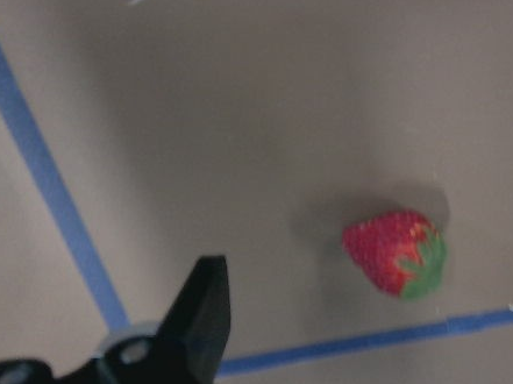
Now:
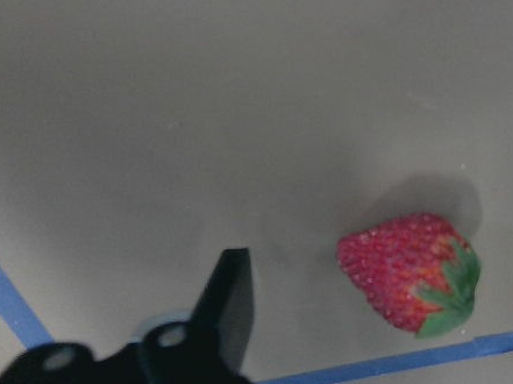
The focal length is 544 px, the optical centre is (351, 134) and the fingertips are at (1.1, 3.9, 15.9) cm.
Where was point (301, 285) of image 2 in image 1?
[314, 264]
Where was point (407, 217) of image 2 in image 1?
[393, 211]
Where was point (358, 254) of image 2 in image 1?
[358, 237]
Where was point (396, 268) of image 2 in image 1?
[384, 247]
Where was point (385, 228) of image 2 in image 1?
[377, 219]
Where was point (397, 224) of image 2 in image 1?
[386, 216]
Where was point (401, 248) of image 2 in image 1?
[389, 233]
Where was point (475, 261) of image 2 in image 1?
[442, 243]
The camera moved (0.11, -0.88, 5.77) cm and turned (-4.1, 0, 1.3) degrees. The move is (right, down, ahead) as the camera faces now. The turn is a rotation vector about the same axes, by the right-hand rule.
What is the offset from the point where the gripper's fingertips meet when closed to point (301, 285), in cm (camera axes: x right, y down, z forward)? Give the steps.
In image 1: (314, 264)
Lens distortion: small
Corrected for the turn = (314, 264) rotated by (4.1, 0, -1.3) degrees = (317, 224)
Parallax in y = 224 - 285 = -61 px
Pixels from centre = 224 - 134 = 90 px
Depth = (focal length · move down - pixels from centre · move ahead) / parallax = (544 · (-0.88) - 90 · 5.77) / (-61) = (-478.72 - 519.3) / (-61) = -998.02 / (-61) = 16.4 cm
Right of the camera = (x - centre x) · depth / focal length = (301 - 351) · 16.4 / 544 = -1.5 cm
Down from the camera = (y - centre y) · depth / focal length = (285 - 134) · 16.4 / 544 = 4.6 cm
From the fingertips = (right, down, depth) - fingertips = (-1.5, 4.6, 16.4) - (1.1, 3.9, 15.9) = (-2.6, 0.7, 0.5) cm
Between the fingers? maybe
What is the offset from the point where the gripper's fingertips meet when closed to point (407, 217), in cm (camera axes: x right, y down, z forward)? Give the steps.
In image 1: (393, 211)
Lens distortion: small
Corrected for the turn = (393, 211) rotated by (4.1, 0, -1.3) degrees = (394, 171)
Parallax in y = 171 - 217 = -46 px
Pixels from centre = 171 - 134 = 37 px
Depth = (focal length · move down - pixels from centre · move ahead) / parallax = (544 · (-0.88) - 37 · 5.77) / (-46) = (-478.72 - 213.49) / (-46) = -692.21 / (-46) = 15.0 cm
Right of the camera = (x - centre x) · depth / focal length = (407 - 351) · 15.0 / 544 = 1.5 cm
Down from the camera = (y - centre y) · depth / focal length = (217 - 134) · 15.0 / 544 = 2.3 cm
From the fingertips = (right, down, depth) - fingertips = (1.5, 2.3, 15.0) - (1.1, 3.9, 15.9) = (0.4, -1.6, -0.9) cm
Between the fingers? maybe
